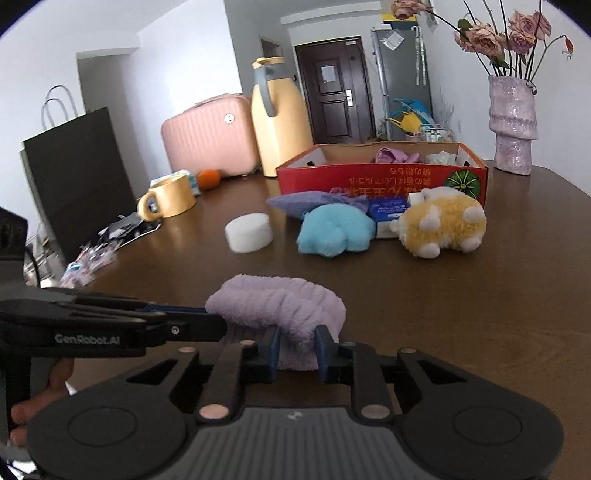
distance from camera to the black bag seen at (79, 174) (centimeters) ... 47.7
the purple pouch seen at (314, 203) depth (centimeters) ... 35.0
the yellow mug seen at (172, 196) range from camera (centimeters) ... 55.3
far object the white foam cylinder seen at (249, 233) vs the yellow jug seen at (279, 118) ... yellow jug
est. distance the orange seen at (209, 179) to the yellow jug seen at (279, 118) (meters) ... 0.252
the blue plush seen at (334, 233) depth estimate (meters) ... 0.294
